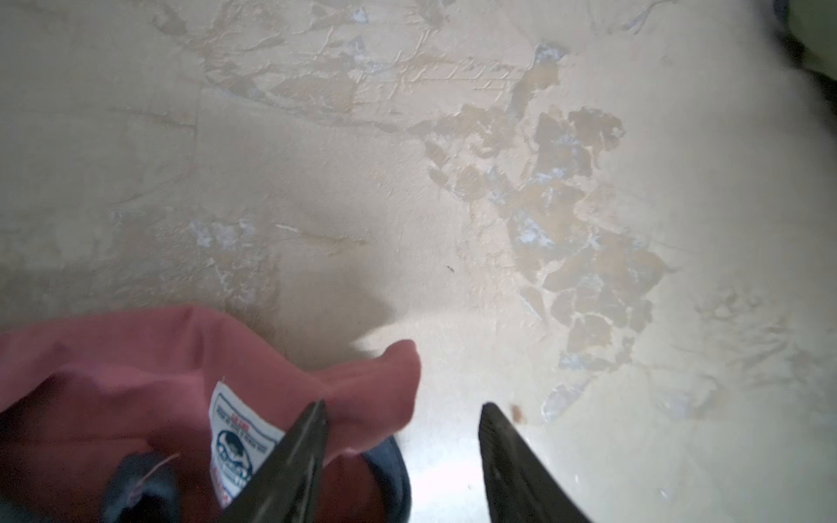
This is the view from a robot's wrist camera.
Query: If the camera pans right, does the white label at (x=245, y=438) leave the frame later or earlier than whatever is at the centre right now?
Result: earlier
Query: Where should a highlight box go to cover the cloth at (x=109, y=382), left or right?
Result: left
